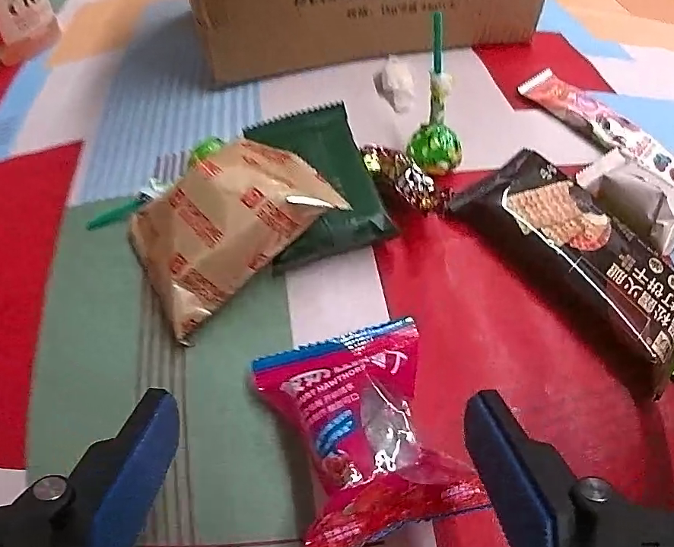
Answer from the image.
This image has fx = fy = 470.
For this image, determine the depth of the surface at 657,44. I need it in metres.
0.328 m
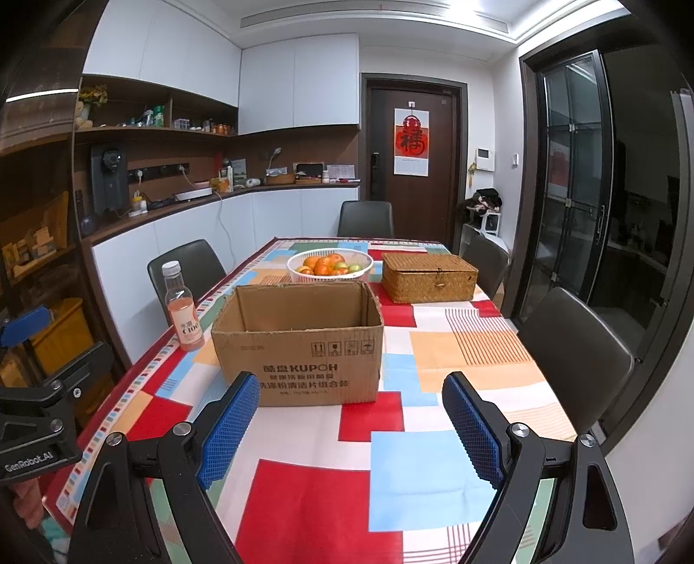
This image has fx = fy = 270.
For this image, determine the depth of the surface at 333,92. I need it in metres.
1.634 m
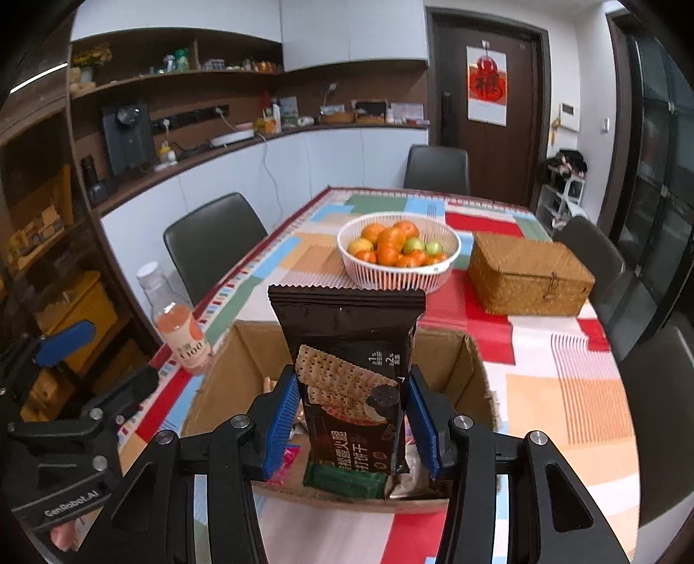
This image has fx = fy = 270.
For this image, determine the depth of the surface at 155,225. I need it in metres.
0.796 m
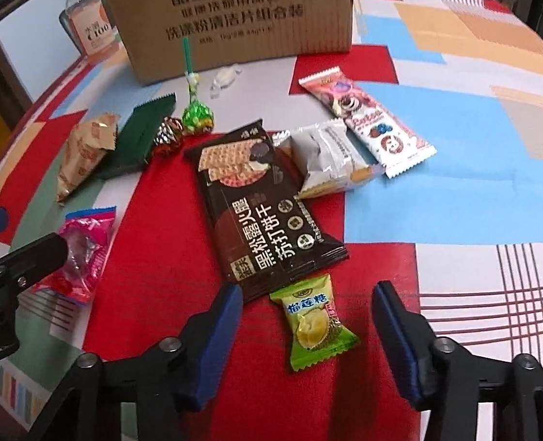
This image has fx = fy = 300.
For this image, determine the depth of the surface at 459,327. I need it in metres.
0.121 m
